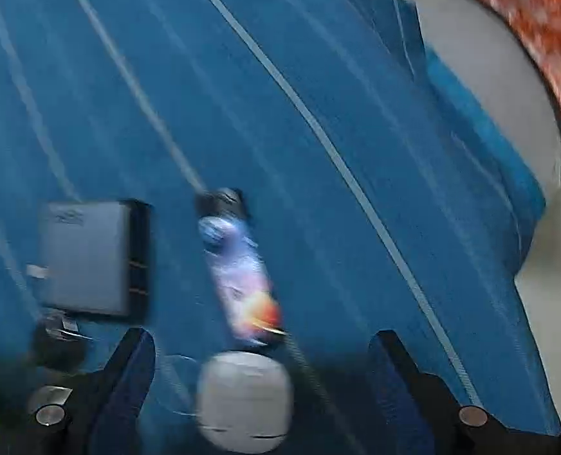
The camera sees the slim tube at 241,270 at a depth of nineteen centimetres.
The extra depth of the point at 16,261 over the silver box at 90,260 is three centimetres.
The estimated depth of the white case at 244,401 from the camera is eighteen centimetres.
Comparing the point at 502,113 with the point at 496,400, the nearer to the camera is the point at 496,400.
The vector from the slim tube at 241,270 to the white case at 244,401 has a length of seven centimetres.
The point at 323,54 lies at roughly twenty centimetres from the camera.
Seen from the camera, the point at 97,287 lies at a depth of eighteen centimetres.
